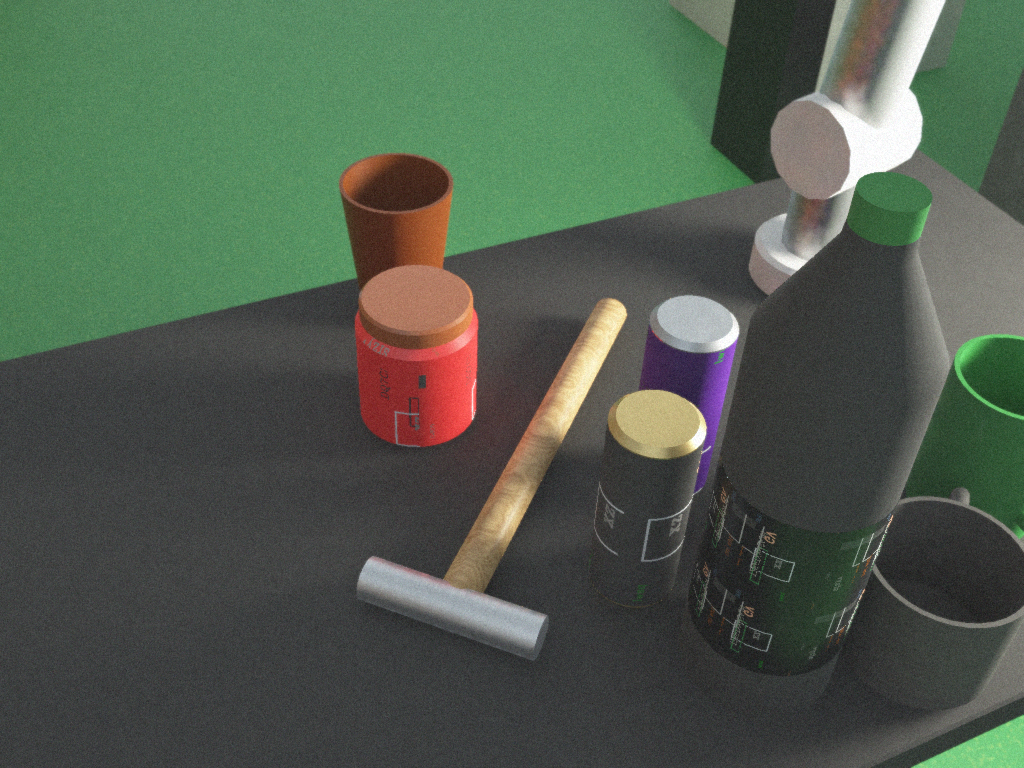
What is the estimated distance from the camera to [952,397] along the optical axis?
69.1 centimetres

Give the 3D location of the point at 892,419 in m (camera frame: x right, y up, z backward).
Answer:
(0.160, -0.015, -0.482)

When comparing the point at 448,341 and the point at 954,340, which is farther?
the point at 954,340

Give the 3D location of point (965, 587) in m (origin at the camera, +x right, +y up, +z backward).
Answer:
(0.270, -0.121, -0.681)

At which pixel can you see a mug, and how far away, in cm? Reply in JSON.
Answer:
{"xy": [943, 581], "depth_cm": 69.2}

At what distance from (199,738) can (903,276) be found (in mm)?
425

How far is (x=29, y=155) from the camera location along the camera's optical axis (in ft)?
7.596

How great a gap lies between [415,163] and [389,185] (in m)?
0.027

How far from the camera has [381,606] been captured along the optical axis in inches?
26.24

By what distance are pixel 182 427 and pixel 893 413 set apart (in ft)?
1.610

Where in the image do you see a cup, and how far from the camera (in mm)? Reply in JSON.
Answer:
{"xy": [396, 230], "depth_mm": 796}

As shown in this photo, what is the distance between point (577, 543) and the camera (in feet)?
2.360

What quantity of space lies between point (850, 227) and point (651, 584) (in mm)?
276

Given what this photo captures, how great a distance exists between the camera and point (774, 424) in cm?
50.3

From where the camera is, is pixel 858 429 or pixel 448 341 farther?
pixel 448 341

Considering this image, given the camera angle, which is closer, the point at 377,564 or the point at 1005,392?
the point at 377,564

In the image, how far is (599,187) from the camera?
7.574 ft

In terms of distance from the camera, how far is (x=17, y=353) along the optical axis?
1863 mm

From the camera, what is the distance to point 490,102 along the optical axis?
2556mm
